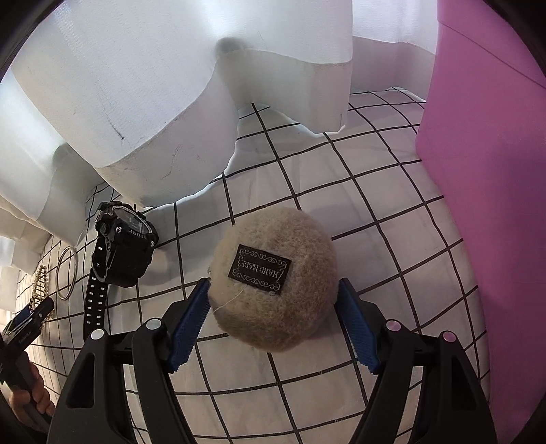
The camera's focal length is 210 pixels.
Going by the photo, to move the fuzzy beige ball to where the watch is, would you go right or left?
(1) right
(2) left
(2)
Can you confirm whether the fuzzy beige ball is wider than 33 mm?
(1) Yes
(2) No
(1)
